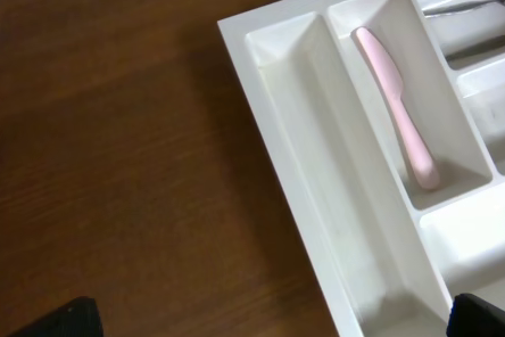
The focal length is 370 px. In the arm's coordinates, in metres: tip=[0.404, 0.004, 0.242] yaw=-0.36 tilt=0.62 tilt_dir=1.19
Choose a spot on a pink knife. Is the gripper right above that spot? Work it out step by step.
Pink knife: pixel (381, 63)
Spot straight below the gripper: (272, 267)
Error right in the image ~ 0.108 m
Error up in the image ~ 0.202 m
Image right, in the arm's axes = (cos(yaw), sin(yaw)) = (cos(-0.36), sin(-0.36)) = (0.936, -0.352)
Image up, in the arm's axes = (-sin(yaw), cos(yaw)) = (0.352, 0.936)
Move = error right * image right + error up * image up = 0.108 * (0.936, -0.352) + 0.202 * (0.352, 0.936) = (0.172, 0.151) m
New position = tip + move = (0.404, 0.004) + (0.172, 0.151) = (0.576, 0.155) m
Length of the move = sqrt(0.172**2 + 0.151**2) = 0.229 m
Lined up (within 0.02 m)? 0.229 >= 0.02, so no
